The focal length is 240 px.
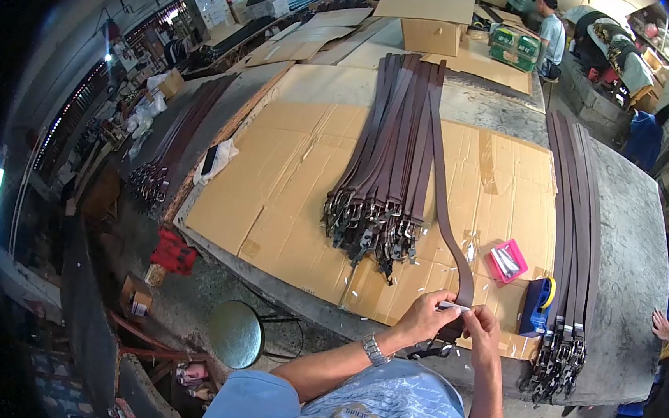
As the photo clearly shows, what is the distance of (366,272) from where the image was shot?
2.073 ft

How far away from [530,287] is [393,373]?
45.9cm

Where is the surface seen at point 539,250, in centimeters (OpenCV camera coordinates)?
(58.8, 11.7, 49.7)

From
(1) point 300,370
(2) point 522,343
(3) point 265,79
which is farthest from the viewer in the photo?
(3) point 265,79

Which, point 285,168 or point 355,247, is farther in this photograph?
point 285,168

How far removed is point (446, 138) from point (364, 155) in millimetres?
314

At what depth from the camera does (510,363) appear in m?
0.393

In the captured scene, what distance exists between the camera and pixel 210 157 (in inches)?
39.45

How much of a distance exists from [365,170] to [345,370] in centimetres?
58.7

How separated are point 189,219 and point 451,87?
4.392ft

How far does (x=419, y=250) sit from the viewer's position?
0.627 metres

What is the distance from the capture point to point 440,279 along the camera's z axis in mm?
562

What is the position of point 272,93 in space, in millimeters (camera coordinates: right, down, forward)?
(-354, -632, 1183)

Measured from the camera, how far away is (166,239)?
0.989 meters

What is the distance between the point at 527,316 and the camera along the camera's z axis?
1.417ft

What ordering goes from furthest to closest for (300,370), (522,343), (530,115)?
(530,115) > (522,343) > (300,370)

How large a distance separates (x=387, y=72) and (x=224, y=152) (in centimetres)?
86.8

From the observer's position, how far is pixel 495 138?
0.728 m

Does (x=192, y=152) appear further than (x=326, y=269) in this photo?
Yes

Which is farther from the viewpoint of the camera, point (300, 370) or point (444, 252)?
point (444, 252)

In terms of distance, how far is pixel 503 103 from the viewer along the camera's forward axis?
828 millimetres

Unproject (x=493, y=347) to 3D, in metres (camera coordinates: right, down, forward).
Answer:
(0.254, 0.228, 0.280)

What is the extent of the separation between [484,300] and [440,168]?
43.8cm
